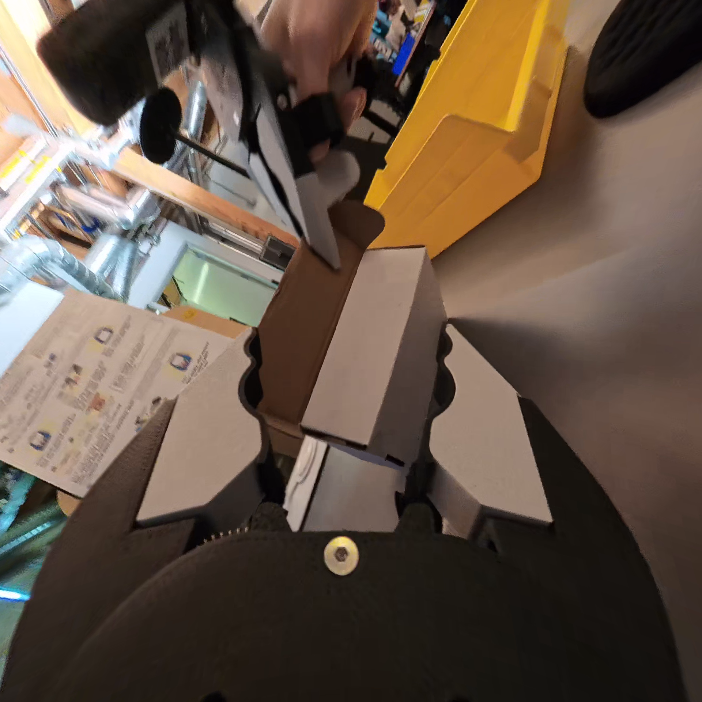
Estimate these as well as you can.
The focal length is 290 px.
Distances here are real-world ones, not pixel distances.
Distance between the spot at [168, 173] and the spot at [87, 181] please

It's about 976mm.

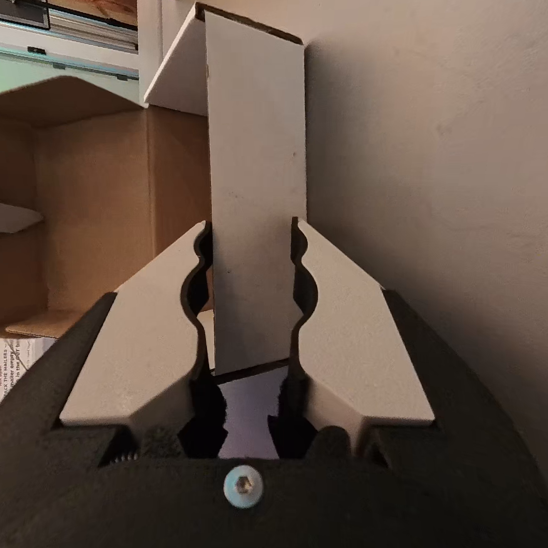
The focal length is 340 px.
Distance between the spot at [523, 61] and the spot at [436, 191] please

It's about 37mm.

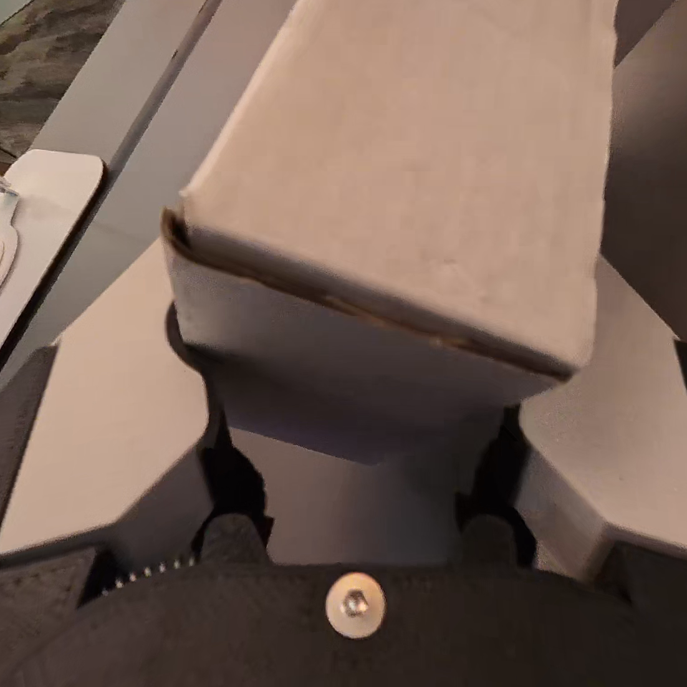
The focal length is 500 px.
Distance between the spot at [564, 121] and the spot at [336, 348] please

It's about 46mm.

